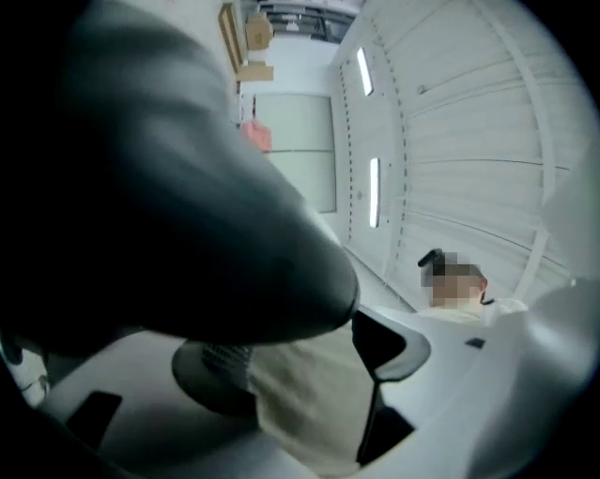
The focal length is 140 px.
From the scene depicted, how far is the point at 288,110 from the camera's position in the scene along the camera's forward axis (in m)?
2.940

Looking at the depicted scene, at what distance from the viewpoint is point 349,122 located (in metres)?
3.037

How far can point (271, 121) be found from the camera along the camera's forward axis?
2.981 meters

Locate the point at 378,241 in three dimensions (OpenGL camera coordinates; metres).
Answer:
(1.689, -0.041, -2.814)

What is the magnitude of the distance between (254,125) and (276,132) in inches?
26.62

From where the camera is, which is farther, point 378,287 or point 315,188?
point 315,188

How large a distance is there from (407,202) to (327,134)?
2.878m

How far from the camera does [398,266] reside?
2.250 meters

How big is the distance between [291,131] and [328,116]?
115.9 cm

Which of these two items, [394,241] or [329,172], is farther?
[329,172]

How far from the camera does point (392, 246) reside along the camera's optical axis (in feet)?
7.344

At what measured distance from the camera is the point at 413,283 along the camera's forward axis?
1894 mm

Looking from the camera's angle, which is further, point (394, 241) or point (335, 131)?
point (335, 131)

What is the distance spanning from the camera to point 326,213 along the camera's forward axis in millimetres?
4018

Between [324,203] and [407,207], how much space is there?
2363 millimetres

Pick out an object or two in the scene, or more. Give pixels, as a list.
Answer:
- handle (177, 216)

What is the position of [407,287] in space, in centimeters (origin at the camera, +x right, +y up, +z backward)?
(184.3, -83.1, -204.1)

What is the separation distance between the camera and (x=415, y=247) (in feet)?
6.070
